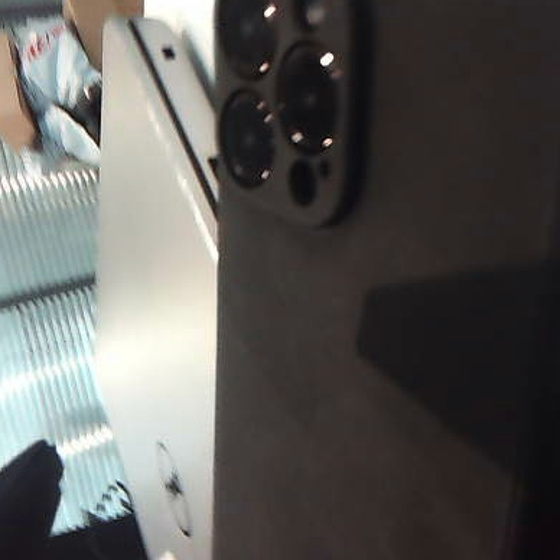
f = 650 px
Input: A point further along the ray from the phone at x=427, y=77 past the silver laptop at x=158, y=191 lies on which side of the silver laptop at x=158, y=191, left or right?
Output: left
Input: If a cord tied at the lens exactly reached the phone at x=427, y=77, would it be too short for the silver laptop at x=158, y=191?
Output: yes
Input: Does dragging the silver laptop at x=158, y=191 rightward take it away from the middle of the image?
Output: no
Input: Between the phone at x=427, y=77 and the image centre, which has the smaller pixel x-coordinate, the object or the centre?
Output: the centre
